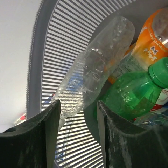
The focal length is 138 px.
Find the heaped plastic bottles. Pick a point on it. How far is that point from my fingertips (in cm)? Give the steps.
Where the fingertips would meet: pixel (78, 103), depth ~ 14.9 cm
Heaped plastic bottles: pixel (135, 87), depth ~ 17.0 cm
Ahead = object depth - fingertip depth = 17.0 - 14.9 = 2.1 cm
Right of the fingertips ~ 7.0 cm
Down from the fingertips ~ -1.6 cm
Distance = sqrt(ahead**2 + right**2 + down**2) = sqrt(2.1**2 + 7.0**2 + (-1.6)**2) = 7.5 cm
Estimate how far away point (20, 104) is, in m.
0.694
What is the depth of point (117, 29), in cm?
21.9
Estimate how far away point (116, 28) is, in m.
0.219
